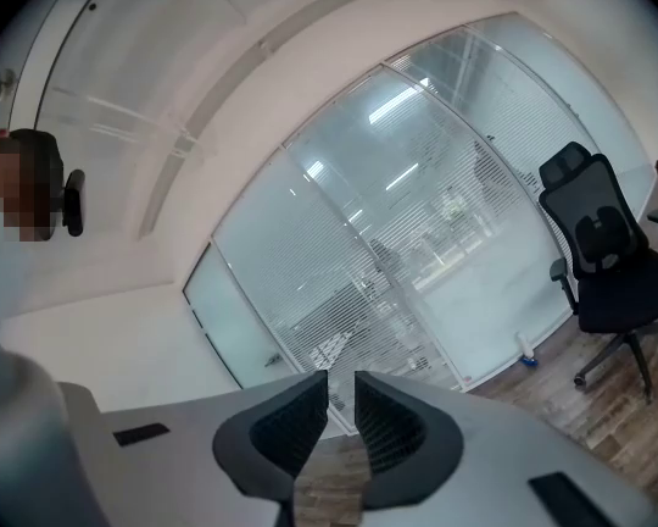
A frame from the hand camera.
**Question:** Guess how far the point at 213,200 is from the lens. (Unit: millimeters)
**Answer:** 1552 mm

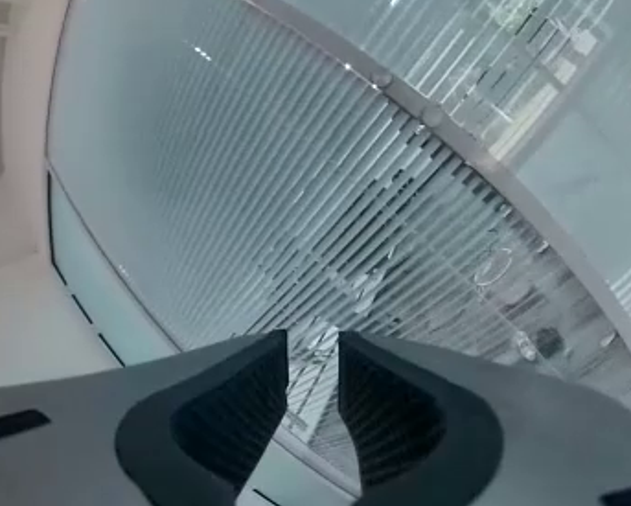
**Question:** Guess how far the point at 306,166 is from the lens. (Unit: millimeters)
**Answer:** 461 mm

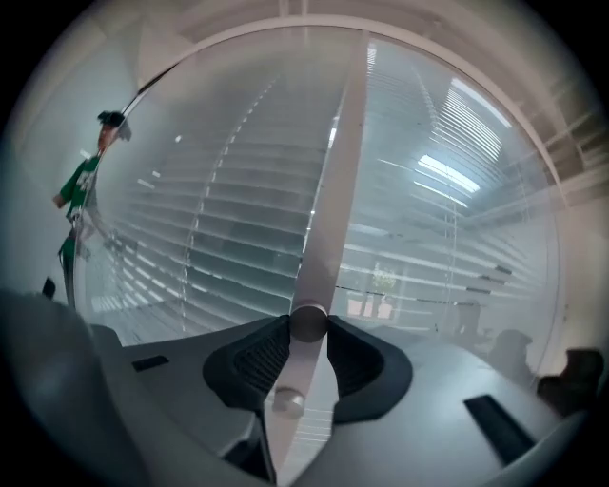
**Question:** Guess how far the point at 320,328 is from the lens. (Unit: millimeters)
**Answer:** 100 mm

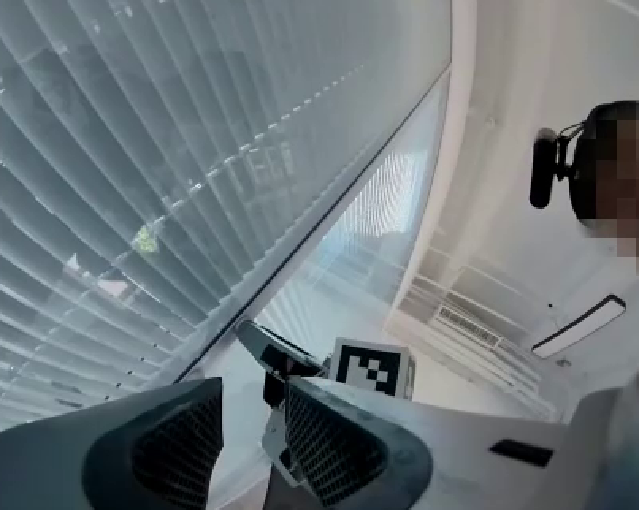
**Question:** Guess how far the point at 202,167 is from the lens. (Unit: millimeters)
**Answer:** 172 mm

